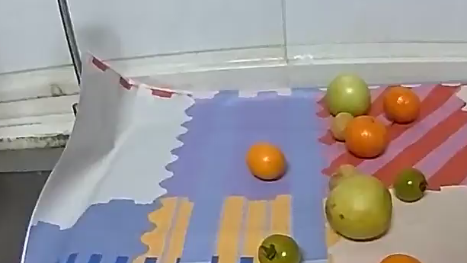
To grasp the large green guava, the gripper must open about 4.9 centimetres.
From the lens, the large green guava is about 33.1 centimetres away.
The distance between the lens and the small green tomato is 31.6 centimetres.
